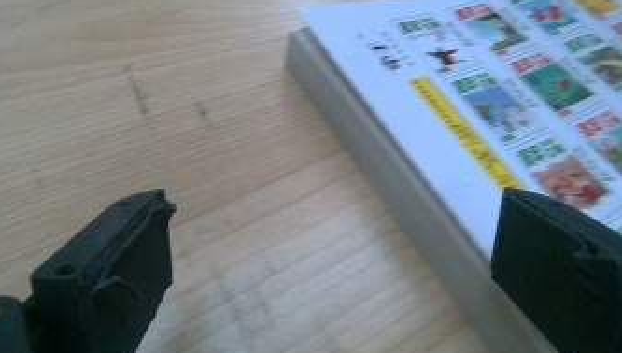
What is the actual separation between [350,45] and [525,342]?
11.4 cm

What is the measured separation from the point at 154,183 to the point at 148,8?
0.101 m

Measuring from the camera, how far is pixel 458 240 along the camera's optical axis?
0.123 metres

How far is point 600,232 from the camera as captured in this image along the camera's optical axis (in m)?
0.076

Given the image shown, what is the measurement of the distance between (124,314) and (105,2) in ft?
0.579

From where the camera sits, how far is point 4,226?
0.127m

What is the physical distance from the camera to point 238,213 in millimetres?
141

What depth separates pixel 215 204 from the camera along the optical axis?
0.142m

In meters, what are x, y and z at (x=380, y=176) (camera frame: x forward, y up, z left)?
(0.148, 0.000, -0.025)

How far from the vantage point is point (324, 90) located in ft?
0.530

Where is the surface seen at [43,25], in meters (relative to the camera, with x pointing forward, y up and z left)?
(0.179, 0.069, 0.122)

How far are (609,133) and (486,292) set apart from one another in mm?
90

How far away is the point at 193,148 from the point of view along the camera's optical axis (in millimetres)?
153

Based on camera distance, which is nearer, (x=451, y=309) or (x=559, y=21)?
(x=451, y=309)

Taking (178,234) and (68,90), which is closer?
(178,234)

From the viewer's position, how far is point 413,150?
0.133 metres

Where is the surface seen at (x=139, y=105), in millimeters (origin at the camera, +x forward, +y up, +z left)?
(161, 29, 70)

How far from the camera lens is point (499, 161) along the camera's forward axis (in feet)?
0.465

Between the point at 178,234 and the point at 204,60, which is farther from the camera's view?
the point at 204,60

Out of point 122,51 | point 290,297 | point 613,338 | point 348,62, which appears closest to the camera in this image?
point 613,338

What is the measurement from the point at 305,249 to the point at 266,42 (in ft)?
0.344

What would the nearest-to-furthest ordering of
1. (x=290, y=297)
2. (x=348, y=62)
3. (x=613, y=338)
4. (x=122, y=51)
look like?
(x=613, y=338)
(x=290, y=297)
(x=348, y=62)
(x=122, y=51)

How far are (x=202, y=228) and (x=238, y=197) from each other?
0.017 metres
